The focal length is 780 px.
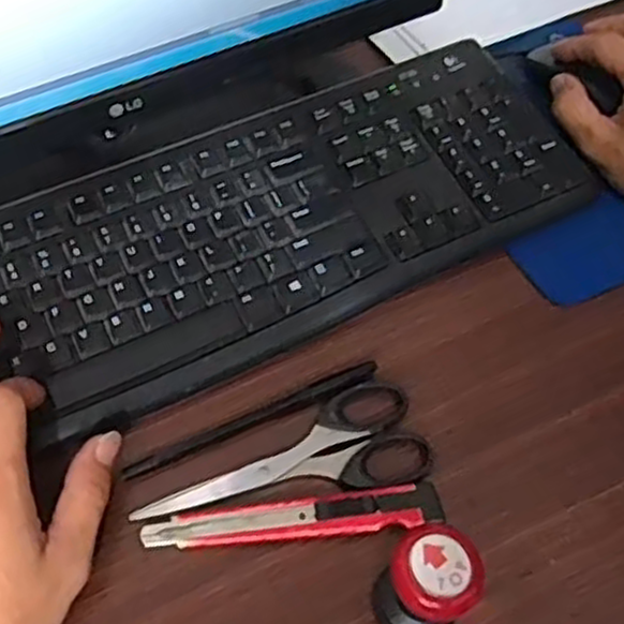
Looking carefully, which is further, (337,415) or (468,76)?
(468,76)

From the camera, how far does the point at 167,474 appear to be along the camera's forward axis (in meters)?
0.41

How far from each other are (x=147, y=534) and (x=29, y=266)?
165 mm

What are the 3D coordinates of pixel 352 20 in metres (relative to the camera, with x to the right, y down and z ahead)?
(0.028, -0.204, 0.536)

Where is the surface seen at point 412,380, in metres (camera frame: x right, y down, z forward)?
(0.054, 0.037, 0.445)

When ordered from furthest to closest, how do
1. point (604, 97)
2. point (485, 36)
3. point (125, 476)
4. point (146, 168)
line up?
point (485, 36) → point (604, 97) → point (146, 168) → point (125, 476)

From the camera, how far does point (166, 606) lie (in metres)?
0.38

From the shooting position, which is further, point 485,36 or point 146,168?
point 485,36

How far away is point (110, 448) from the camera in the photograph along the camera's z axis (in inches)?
15.08

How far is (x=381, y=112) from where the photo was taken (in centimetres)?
51.5

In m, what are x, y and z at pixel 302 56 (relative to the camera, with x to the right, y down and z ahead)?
(-0.006, -0.190, 0.569)

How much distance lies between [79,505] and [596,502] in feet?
0.86

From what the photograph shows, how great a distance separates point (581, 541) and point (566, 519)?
1.2 cm

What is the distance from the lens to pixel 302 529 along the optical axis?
396 millimetres

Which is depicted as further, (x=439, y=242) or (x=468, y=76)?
(x=468, y=76)

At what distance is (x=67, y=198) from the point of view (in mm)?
462

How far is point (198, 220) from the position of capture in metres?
0.47

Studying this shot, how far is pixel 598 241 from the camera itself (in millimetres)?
494

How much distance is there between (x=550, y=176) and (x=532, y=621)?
260 millimetres

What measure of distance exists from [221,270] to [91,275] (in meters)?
0.07

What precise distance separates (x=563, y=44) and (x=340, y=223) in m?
0.22

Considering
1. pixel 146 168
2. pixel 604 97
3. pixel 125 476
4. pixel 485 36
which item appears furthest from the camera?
pixel 485 36

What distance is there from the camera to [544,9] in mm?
697
